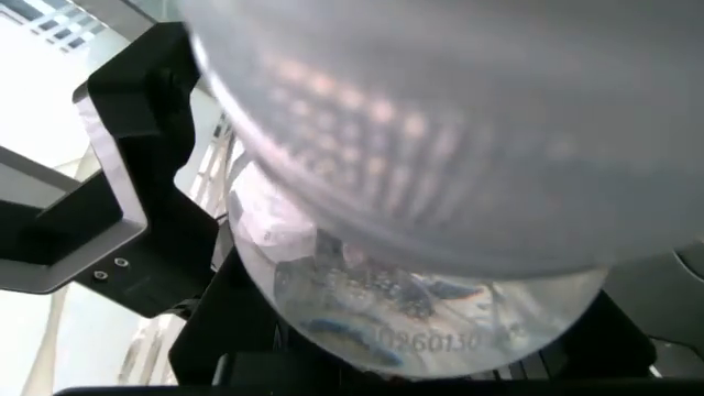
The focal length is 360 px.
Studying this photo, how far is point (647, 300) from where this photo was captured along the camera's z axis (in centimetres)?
106.9

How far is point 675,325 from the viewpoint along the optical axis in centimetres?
99.9

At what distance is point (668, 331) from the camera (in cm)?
99.9

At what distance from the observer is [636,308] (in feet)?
3.511
